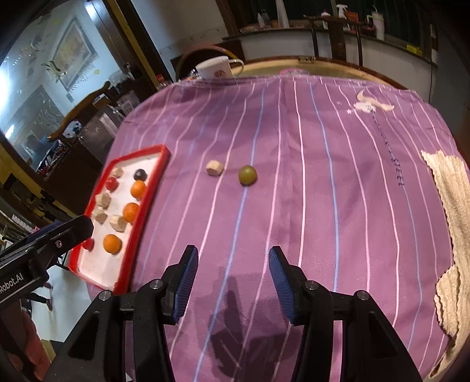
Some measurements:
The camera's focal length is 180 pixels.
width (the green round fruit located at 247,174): 2.7cm
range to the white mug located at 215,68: 40.0cm
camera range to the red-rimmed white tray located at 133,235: 24.3cm
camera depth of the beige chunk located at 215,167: 27.4cm
